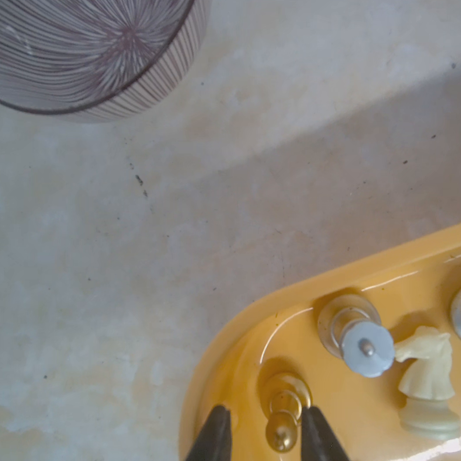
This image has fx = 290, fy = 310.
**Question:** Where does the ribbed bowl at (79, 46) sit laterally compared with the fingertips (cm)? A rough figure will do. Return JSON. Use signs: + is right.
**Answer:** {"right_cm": -9}

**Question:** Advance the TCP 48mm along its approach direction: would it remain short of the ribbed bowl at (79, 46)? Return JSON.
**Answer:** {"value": true}

